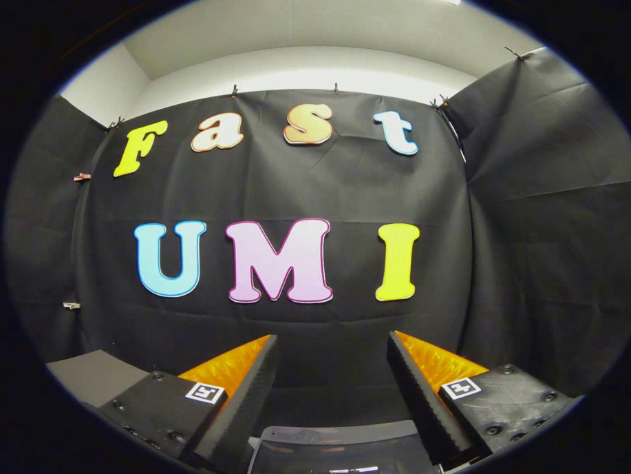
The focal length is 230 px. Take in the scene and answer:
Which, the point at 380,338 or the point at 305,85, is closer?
the point at 380,338

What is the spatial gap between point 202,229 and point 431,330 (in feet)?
3.034

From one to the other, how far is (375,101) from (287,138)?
489 millimetres

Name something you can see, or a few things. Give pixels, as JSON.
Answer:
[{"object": "washing machine lid", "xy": [334, 446]}]

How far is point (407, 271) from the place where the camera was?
727mm

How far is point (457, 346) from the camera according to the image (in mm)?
671

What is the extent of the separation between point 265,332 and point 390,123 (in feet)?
3.503

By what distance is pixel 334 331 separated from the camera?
2.245 feet

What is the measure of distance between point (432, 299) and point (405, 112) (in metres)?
0.957

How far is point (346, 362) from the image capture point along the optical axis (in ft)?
2.162

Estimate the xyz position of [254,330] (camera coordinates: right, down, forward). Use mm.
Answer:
(-211, 354, 676)

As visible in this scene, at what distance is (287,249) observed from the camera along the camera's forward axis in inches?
28.64

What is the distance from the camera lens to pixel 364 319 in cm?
69.5

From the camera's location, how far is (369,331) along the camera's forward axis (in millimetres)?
686

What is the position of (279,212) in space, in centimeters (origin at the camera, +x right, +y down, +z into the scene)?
(-12.3, -9.4, 74.8)

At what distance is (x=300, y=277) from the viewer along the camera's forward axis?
71.4 cm

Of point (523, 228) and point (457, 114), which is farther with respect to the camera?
point (457, 114)
